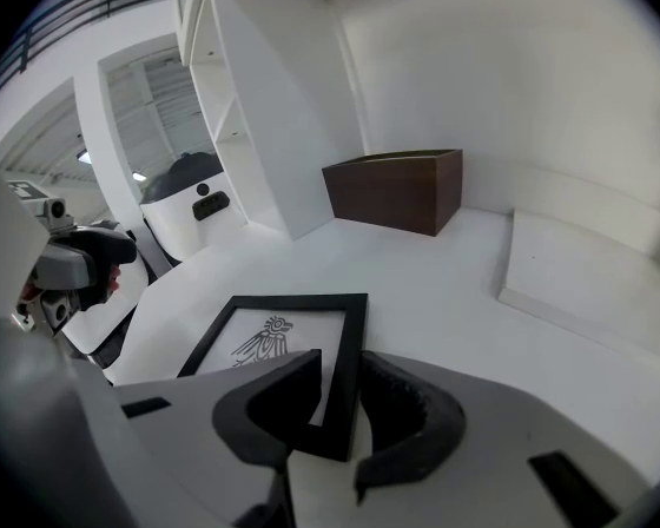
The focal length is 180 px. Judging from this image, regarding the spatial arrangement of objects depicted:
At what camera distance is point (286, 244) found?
30.7 cm

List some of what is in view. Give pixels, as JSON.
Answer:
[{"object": "flat white board", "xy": [595, 272]}]

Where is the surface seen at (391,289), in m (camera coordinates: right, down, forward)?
(0.058, 0.024, 0.160)

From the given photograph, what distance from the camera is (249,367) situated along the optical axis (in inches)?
3.08

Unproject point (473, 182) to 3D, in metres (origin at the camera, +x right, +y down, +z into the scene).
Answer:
(0.227, -0.133, 0.220)

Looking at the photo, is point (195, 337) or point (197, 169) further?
point (197, 169)

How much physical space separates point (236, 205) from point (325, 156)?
2.107 ft

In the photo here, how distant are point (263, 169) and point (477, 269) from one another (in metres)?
0.298

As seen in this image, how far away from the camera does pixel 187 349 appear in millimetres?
164

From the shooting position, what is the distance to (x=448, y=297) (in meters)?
0.132

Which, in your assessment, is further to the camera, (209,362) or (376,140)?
(376,140)

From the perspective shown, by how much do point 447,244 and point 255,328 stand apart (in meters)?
0.225

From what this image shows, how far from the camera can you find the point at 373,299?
0.157m

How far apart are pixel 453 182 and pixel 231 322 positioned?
31.7cm

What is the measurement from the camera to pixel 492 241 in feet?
0.545

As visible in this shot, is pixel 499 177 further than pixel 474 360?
Yes

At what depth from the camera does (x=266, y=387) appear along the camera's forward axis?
2.40 inches

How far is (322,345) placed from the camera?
0.431 ft
